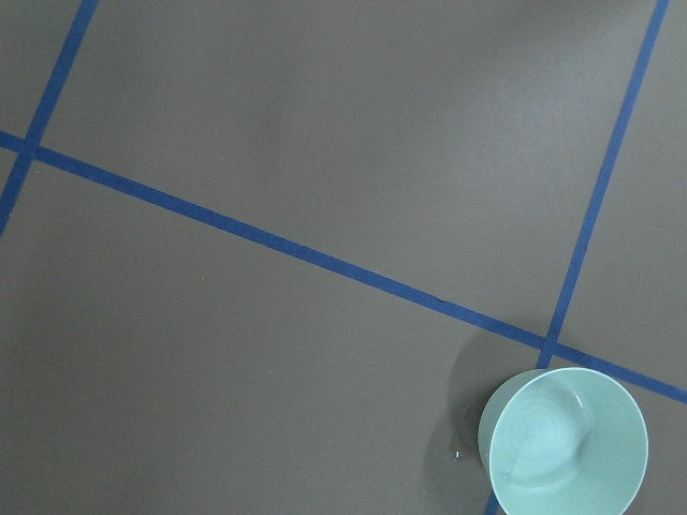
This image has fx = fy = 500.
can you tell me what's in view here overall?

it's a mostly bare grey surface marked with blue lines that cross each other. a pale mint-green cup or small bowl sits in the bottom right, partly cut off by the edge of the photo. it looks empty.

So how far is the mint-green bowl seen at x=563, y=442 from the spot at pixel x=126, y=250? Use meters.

0.349

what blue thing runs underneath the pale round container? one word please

line

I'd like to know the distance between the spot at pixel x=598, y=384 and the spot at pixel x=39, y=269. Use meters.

0.407

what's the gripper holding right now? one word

nothing

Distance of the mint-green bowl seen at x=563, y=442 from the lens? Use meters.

0.376

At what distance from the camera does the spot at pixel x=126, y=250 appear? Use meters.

0.344

